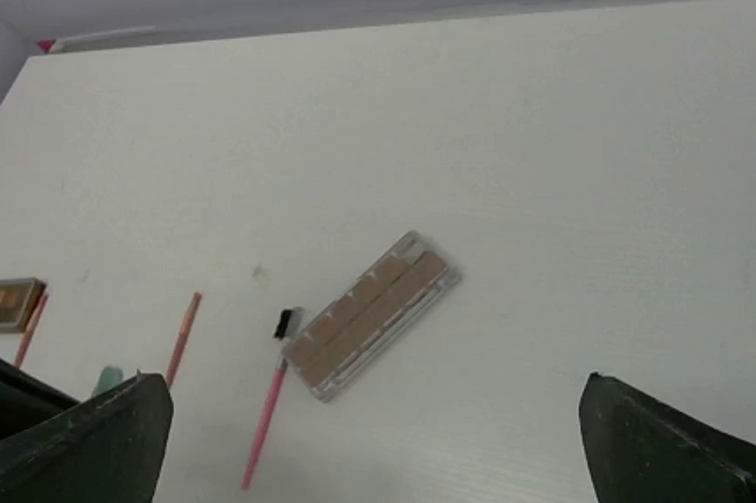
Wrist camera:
How far across, left or right, is the pink brush at (290, 319) from the jaws (m)? Tell me briefly.
0.061 meters to the left, approximately.

Where does the long pink-brown palette sit, left or right, with respect to the gripper? Tell me briefly.
Right.

Forward gap along the approach axis between gripper tips and the pink brush at (290, 319) (m)? Tell me briefly.
0.234 meters from the fingertips.

